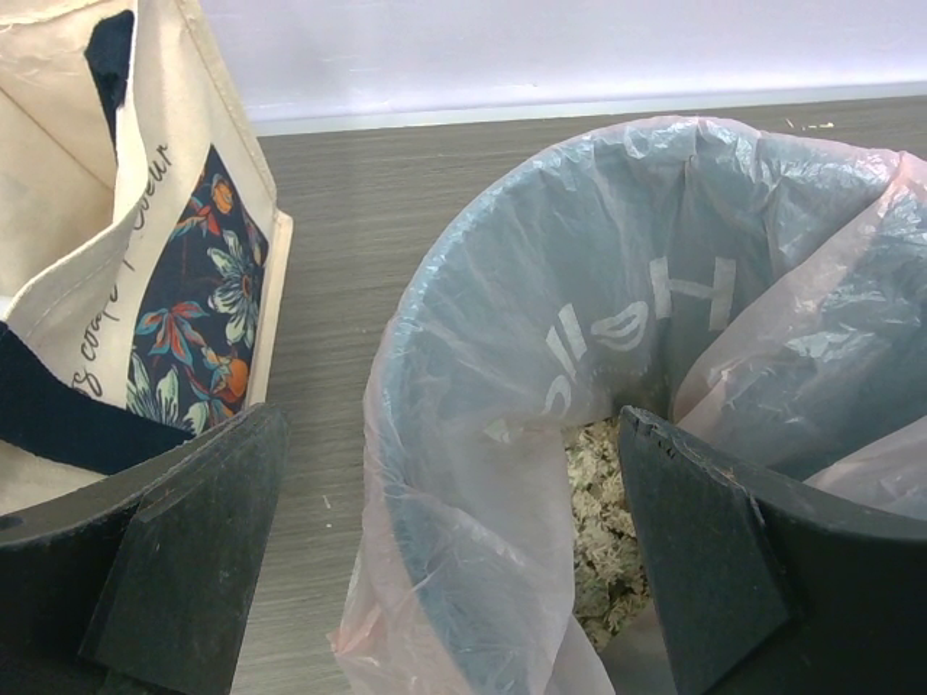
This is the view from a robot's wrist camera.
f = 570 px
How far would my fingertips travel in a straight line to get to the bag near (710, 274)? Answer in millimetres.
about 195 mm

